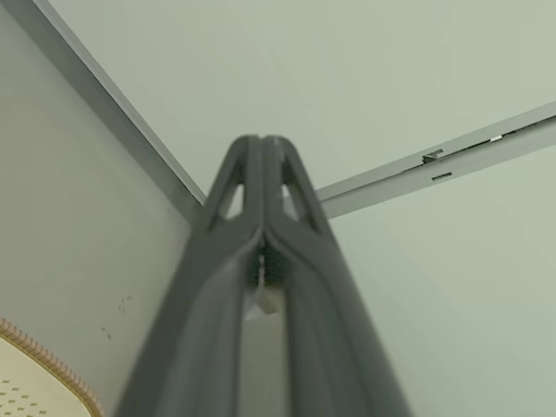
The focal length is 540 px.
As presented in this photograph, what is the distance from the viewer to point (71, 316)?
71.2 centimetres

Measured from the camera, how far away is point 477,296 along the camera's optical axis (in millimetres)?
1158

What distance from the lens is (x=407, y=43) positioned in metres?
0.77

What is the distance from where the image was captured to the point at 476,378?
136.6 cm

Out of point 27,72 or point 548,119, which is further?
point 548,119

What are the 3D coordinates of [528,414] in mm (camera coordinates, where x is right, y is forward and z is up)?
(629, 1471, -513)

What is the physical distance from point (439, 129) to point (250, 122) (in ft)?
1.00

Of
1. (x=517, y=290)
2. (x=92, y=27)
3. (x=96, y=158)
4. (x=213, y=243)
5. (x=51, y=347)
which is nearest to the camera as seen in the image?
(x=213, y=243)

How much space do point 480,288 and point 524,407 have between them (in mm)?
501

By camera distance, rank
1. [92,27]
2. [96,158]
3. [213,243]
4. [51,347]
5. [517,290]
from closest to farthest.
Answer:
1. [213,243]
2. [51,347]
3. [92,27]
4. [96,158]
5. [517,290]

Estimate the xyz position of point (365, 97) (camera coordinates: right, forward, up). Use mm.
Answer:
(138, 835, 175)

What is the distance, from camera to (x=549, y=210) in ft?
3.25

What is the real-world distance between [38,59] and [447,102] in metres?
0.64

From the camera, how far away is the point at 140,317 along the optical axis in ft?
2.75

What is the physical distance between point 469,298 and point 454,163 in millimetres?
362

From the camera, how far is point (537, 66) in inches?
31.28

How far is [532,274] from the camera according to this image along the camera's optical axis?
110.6 cm

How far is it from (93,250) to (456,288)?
2.384 feet

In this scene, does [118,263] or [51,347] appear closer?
[51,347]

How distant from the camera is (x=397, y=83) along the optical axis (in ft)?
2.68

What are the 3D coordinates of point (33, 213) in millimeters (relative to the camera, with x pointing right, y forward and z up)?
(-324, 702, -7)

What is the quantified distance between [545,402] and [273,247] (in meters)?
1.57
